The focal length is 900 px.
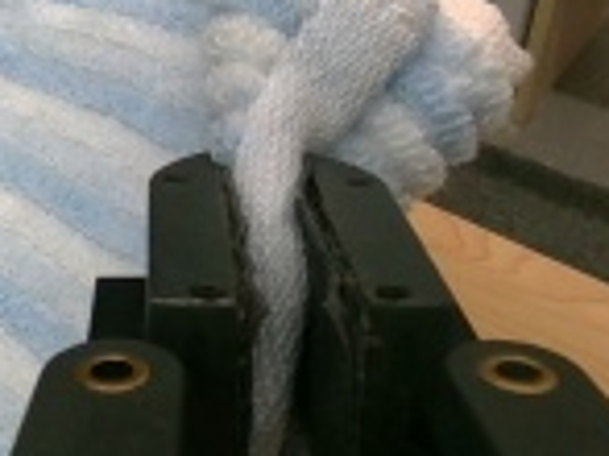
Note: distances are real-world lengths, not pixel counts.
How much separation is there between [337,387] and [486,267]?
34.6 centimetres

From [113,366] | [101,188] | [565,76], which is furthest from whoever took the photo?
[565,76]

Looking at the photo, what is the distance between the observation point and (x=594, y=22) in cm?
165.6

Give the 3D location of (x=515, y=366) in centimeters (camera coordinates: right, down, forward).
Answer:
(1.6, 1.1, 7.4)

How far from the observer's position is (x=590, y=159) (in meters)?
1.46

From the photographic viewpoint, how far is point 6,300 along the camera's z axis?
12.3 cm

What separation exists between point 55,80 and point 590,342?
29.7cm

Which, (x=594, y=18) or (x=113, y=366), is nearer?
(x=113, y=366)

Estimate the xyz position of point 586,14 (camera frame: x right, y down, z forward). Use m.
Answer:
(0.470, -0.363, 1.579)

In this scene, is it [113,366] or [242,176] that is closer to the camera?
[113,366]

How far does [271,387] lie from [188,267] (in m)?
0.02

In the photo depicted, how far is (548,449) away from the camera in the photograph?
6.3 cm

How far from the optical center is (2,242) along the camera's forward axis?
130 millimetres

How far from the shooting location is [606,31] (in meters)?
1.74

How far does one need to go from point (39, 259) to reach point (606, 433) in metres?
0.09

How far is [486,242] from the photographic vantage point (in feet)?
1.42

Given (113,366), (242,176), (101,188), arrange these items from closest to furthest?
(113,366)
(242,176)
(101,188)

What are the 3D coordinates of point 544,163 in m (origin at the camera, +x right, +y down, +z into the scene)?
(0.364, -0.101, 1.449)

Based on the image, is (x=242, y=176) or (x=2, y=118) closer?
(x=242, y=176)

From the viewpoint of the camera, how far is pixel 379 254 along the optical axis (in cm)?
8.5

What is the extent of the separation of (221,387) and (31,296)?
0.178 ft

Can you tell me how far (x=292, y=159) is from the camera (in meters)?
0.11

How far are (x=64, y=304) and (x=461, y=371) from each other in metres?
0.07
